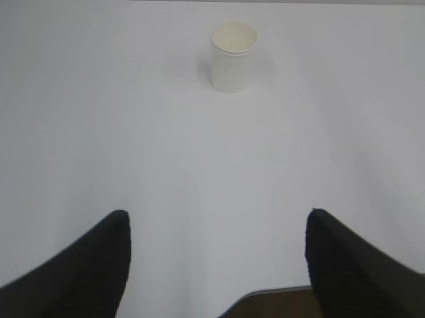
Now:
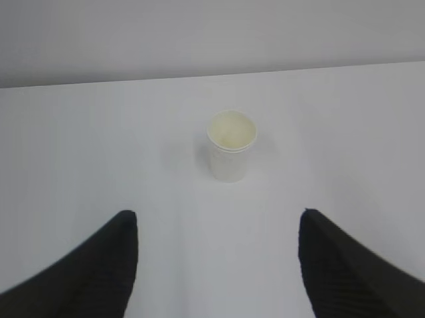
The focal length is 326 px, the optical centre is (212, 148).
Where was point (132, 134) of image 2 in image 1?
[138, 47]
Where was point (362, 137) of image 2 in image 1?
[356, 64]
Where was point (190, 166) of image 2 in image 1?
[192, 77]
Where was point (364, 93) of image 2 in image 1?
[363, 27]
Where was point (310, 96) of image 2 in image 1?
[311, 26]
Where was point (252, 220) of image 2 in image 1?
[247, 124]
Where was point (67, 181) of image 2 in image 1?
[76, 81]
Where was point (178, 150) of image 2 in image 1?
[181, 63]
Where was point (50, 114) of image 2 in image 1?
[59, 24]
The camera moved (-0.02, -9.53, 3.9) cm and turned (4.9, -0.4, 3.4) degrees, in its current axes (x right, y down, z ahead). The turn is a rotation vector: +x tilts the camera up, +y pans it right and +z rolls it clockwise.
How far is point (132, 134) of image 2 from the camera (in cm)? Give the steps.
In image 1: (138, 47)
Lens distortion: small
With the camera's turn undone = (138, 47) rotated by (-4.9, 0.4, -3.4) degrees = (137, 81)
Parallax in y = 81 - 134 = -53 px
Pixels from centre = 81 - 148 = -67 px
Depth = (focal length · move down - pixels from centre · move ahead) / parallax = (326 · (-9.53) - (-67) · 3.9) / (-53) = (-3106.78 - (-261.3)) / (-53) = -2845.48 / (-53) = 53.7 cm
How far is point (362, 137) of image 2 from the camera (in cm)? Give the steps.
In image 1: (356, 64)
Lens distortion: small
With the camera's turn undone = (356, 64) rotated by (-4.9, 0.4, -3.4) degrees = (352, 85)
Parallax in y = 85 - 137 = -52 px
Pixels from centre = 85 - 148 = -63 px
Depth = (focal length · move down - pixels from centre · move ahead) / parallax = (326 · (-9.53) - (-63) · 3.9) / (-52) = (-3106.78 - (-245.7)) / (-52) = -2861.08 / (-52) = 55.0 cm
